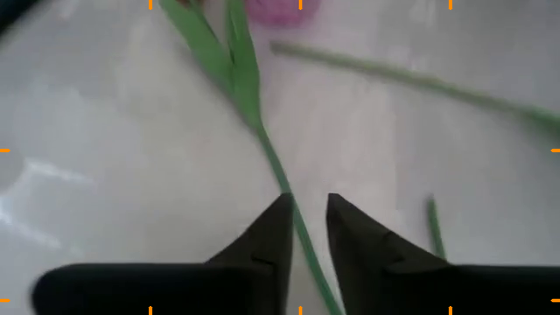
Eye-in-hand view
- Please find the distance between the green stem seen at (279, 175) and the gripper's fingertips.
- roughly 4.7 cm
